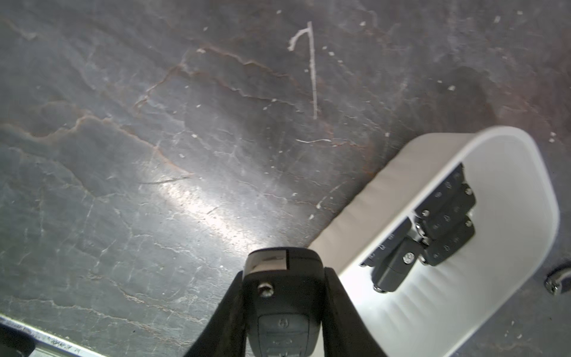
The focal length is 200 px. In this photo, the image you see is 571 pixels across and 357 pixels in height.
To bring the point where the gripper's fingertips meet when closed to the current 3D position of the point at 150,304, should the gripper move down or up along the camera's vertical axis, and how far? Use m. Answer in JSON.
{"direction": "down", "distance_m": 0.067}

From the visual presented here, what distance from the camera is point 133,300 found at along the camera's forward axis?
18.3cm

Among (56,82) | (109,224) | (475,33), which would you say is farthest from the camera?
(475,33)

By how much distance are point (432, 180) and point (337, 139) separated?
79 mm

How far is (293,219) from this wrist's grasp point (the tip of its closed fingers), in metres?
0.102

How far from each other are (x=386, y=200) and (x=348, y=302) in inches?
4.17

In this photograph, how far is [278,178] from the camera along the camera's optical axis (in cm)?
18.3

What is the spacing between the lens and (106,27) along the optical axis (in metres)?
0.134

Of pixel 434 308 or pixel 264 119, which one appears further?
pixel 434 308

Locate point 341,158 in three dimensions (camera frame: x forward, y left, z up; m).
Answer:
(0.191, -0.054, 0.011)

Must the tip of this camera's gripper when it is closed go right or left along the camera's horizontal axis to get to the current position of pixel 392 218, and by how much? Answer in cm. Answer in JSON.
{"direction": "right", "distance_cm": 7.4}

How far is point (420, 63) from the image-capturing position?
184 millimetres

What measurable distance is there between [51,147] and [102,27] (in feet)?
0.287

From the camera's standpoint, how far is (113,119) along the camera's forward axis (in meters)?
0.147

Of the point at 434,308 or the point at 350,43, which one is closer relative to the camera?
the point at 350,43

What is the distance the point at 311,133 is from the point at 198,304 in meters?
0.191

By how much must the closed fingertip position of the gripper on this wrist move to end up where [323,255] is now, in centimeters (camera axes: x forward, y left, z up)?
(7.6, -3.3, -1.7)

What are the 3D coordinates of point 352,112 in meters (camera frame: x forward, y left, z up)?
(0.183, -0.062, 0.050)

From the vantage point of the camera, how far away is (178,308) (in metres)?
0.195

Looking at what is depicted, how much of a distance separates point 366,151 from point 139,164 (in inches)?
7.79

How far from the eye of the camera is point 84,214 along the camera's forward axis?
0.518 ft

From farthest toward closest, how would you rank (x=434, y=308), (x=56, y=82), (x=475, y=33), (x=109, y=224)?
1. (x=434, y=308)
2. (x=475, y=33)
3. (x=109, y=224)
4. (x=56, y=82)

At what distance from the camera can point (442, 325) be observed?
20.6cm

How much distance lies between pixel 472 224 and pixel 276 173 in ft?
0.747

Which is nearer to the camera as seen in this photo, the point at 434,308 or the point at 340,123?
the point at 340,123

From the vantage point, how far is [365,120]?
0.187m

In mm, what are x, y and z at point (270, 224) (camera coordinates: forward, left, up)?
(193, 14, -49)
